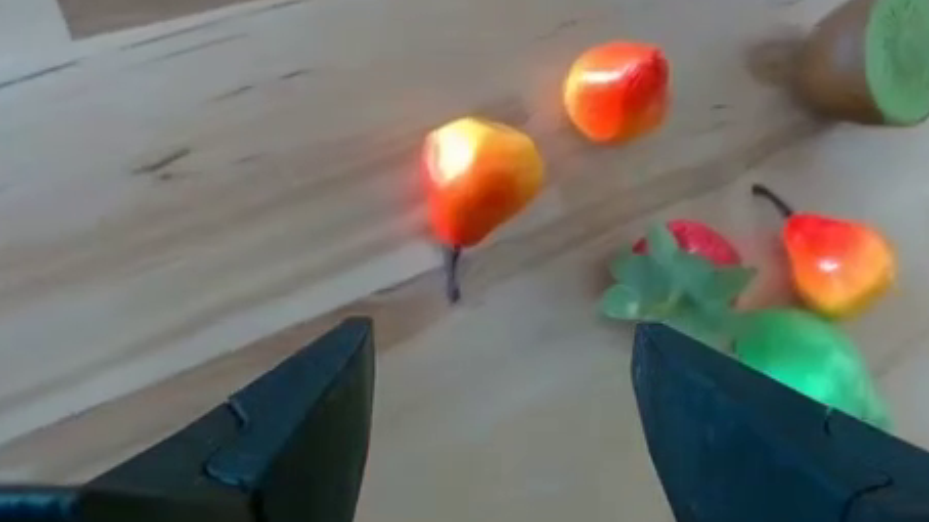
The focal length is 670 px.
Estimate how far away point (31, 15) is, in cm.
16.3
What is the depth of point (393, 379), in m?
0.175
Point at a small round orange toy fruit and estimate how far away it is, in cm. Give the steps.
Position in the image: (614, 89)
Edges: (565, 92), (668, 92)
Size in pixels = 668 - 565 = 103 px
Real size ≈ 2.9 cm
Depth = focal length · real size / size in pixels = 670 · 2.9 / 103 = 18.9 cm
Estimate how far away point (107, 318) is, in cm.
15.6
